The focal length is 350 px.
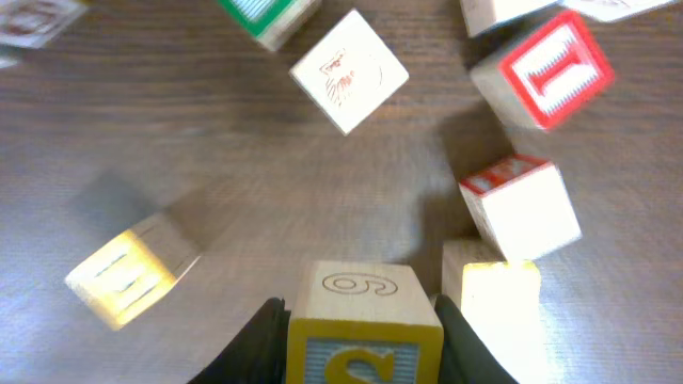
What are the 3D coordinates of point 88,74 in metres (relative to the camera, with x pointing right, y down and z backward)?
(-0.112, -0.052, -0.153)

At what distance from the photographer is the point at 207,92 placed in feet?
0.509

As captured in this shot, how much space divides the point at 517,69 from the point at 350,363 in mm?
113

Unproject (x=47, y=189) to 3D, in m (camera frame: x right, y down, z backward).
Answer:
(-0.140, -0.001, -0.165)

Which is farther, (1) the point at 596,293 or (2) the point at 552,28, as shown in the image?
(1) the point at 596,293

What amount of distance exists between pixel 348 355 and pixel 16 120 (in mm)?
186

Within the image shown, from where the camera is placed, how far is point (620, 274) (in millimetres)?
175

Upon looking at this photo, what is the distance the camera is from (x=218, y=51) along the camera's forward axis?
15.1 cm

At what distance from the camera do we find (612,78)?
6.06 inches

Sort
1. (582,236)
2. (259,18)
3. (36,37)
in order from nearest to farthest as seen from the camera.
1. (259,18)
2. (36,37)
3. (582,236)

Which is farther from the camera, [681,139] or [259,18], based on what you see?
[681,139]

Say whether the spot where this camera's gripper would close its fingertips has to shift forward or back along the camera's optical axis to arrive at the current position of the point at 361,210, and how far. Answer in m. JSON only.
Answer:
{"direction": "forward", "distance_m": 0.073}

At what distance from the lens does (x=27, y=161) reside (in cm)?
16.2

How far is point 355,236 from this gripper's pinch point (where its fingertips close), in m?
0.077

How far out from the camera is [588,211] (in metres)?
0.168

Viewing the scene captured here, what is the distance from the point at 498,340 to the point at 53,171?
0.218m

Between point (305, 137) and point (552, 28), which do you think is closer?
point (552, 28)

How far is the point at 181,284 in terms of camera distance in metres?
0.176

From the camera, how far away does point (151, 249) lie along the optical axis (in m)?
0.143

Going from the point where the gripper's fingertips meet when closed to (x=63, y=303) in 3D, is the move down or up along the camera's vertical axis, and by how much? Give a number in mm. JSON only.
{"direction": "down", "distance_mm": 24}

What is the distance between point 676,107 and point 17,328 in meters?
0.343

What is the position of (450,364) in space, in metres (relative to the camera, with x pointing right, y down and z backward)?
(0.020, 0.032, -0.063)

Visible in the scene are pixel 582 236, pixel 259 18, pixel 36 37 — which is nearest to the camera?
pixel 259 18

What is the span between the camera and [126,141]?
160 millimetres

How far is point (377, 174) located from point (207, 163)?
0.262 ft

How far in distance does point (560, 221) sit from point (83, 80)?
0.213 m

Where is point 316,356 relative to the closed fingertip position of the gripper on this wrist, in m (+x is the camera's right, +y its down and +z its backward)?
(-0.004, -0.001, 0.024)
